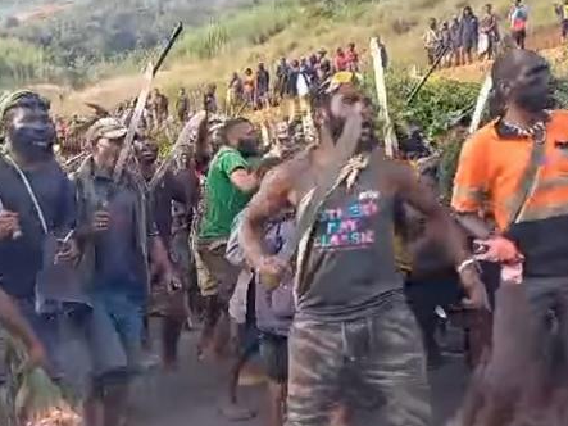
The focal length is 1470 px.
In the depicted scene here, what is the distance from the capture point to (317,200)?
16.9 ft

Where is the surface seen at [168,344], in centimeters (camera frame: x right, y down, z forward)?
(-72, 82, 918)

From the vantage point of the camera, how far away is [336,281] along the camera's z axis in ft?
16.8

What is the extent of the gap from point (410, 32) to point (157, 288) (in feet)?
98.0

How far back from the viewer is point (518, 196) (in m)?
5.50

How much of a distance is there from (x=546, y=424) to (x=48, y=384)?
2.34 meters

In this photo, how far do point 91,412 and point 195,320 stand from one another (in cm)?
360

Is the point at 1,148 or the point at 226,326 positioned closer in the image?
the point at 1,148

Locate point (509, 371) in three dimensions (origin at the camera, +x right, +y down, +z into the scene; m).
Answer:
(0.87, 0.61, 5.62)

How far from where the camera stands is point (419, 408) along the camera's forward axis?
4992 mm

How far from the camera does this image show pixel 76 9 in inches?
2537

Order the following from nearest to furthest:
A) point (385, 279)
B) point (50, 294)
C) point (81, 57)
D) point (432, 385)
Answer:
point (385, 279) < point (50, 294) < point (432, 385) < point (81, 57)

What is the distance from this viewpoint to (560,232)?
5.52m

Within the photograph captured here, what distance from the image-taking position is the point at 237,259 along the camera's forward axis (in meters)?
6.66

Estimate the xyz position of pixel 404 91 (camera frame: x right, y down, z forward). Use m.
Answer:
(1.70, -1.71, 20.65)

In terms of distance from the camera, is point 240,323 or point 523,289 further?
point 240,323

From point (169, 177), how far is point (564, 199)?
4.14 m

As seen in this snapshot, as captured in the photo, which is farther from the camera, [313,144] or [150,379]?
[150,379]

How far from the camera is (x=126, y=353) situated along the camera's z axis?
22.6ft

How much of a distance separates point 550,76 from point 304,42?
117 ft

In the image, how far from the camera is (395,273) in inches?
204

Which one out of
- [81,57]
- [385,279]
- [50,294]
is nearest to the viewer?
[385,279]

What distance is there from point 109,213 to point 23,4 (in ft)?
223
